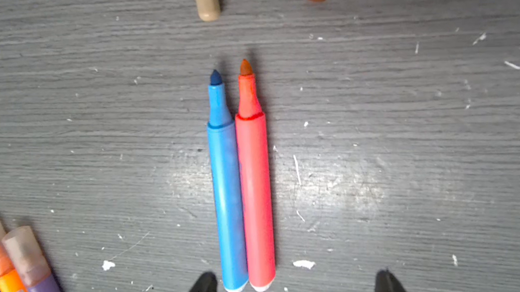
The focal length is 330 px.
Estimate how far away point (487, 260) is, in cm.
17.2
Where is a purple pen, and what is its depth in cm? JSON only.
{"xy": [22, 246], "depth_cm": 22.2}
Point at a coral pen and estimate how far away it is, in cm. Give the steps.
Pixel: (251, 120)
Edges: (246, 59), (263, 290)
Apparent span = √((263 - 246)² + (290 - 59)²) = 232 px
Actual span ≈ 12.1 cm
Distance from the camera = focal length × actual span / apparent span = 330 × 12.1 / 232 = 17.2 cm
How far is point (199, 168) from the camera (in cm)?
19.0
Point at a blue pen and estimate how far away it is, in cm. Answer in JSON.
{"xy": [221, 130], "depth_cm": 16.5}
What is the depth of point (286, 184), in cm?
18.2
